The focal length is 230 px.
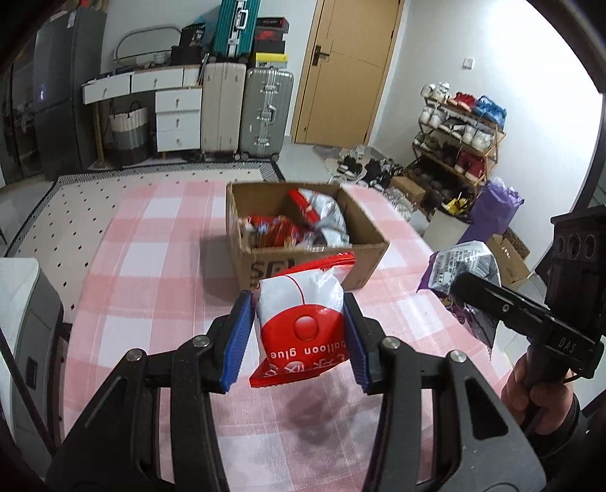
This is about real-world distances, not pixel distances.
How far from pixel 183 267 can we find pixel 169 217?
148 millimetres

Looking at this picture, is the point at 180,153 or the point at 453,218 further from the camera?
the point at 180,153

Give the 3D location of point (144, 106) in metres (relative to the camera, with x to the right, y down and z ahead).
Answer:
(-1.180, -1.021, 1.324)

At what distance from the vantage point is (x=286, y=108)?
1.598m

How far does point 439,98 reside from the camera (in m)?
1.312

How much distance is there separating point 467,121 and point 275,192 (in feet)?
5.818

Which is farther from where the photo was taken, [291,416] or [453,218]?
[453,218]

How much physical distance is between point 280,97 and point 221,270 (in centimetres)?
158.5

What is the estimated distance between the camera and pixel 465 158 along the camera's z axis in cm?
127.9

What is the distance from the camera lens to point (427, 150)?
5.127ft

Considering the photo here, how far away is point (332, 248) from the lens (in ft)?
0.939

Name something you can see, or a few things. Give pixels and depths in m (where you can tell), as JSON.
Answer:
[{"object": "open cardboard box", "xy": [364, 261], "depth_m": 0.324}, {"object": "pink checked table", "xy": [152, 273], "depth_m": 0.326}, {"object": "grey cabinet", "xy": [27, 318]}, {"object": "door", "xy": [349, 68], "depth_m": 1.947}, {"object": "shoe rack", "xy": [462, 140], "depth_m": 1.222}]

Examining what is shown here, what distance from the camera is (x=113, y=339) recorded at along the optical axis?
22.6 centimetres

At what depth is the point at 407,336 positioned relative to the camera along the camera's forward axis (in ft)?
1.055

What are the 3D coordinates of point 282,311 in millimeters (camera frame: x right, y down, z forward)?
(-7, 35, 108)

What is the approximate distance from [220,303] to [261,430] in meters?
0.185

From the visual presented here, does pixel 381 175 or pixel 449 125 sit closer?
pixel 449 125

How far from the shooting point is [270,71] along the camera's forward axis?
1365 mm
